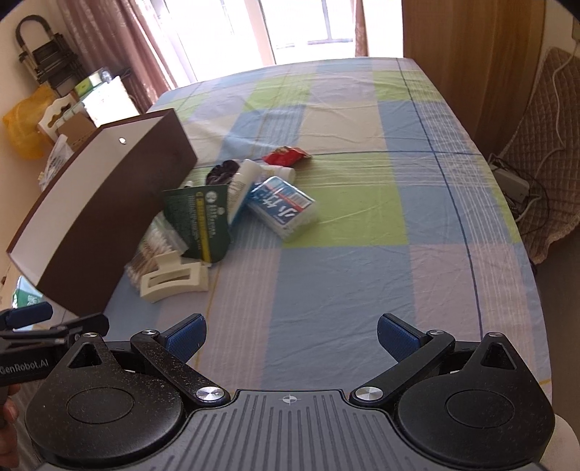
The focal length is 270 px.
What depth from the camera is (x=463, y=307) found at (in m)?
0.240

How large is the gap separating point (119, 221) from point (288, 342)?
28.7cm

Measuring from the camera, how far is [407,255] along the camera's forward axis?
0.289 meters

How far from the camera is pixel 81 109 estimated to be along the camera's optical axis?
0.870 m

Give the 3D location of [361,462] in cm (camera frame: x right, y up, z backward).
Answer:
(1.3, -3.8, -3.7)

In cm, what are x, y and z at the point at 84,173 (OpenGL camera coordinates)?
(-44.3, 16.9, -44.6)

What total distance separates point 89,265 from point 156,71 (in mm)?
1636

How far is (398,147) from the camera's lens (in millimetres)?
388

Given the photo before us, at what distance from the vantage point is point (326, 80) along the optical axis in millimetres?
556

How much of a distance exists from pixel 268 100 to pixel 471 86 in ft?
2.186

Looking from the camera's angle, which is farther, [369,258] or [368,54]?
[368,54]

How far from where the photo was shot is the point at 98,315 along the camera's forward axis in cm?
16.3

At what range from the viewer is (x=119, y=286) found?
13.63 inches

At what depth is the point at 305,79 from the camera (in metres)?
0.579

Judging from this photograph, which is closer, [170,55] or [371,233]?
[371,233]

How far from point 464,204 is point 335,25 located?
128.41 inches

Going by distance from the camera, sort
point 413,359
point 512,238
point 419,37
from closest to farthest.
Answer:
point 413,359 < point 512,238 < point 419,37

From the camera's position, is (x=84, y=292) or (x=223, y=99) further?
(x=223, y=99)

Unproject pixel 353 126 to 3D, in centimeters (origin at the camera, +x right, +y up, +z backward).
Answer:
(11.5, 22.1, -43.6)

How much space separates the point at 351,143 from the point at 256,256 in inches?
9.69

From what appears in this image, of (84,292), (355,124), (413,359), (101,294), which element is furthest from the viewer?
(355,124)

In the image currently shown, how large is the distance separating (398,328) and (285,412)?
7.7 cm

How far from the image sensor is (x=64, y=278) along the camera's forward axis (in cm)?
25.6
